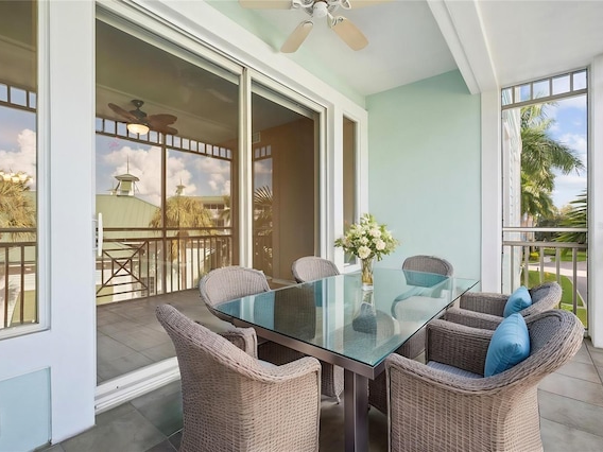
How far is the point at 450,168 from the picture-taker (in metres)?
3.73

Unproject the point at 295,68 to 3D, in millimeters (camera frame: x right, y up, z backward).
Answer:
(-65, 1668, -3120)

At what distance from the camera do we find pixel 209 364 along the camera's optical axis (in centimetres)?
101

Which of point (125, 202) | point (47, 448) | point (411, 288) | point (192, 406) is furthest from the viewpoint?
point (125, 202)

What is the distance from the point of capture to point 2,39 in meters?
1.45

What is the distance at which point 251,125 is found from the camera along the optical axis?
2893 mm

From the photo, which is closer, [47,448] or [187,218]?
[47,448]

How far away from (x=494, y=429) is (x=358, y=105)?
13.3ft

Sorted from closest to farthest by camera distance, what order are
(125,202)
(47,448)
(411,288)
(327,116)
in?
(47,448), (411,288), (125,202), (327,116)

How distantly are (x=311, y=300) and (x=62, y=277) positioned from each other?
56.6 inches

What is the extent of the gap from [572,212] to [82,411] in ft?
14.8

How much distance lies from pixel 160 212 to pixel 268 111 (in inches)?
68.9

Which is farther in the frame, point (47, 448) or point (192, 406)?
point (47, 448)

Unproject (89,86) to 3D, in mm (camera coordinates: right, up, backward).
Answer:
(-1219, 803, -1674)

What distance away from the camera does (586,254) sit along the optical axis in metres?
3.09

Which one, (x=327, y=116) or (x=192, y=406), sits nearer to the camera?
(x=192, y=406)

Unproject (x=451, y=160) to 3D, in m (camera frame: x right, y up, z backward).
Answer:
(1.87, 0.82, -3.72)

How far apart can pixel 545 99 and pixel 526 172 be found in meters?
0.81

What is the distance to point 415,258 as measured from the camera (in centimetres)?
315

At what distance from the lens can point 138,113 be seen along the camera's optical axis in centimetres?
311

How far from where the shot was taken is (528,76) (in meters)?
3.25

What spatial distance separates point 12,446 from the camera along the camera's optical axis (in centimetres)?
143

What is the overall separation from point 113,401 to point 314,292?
150cm
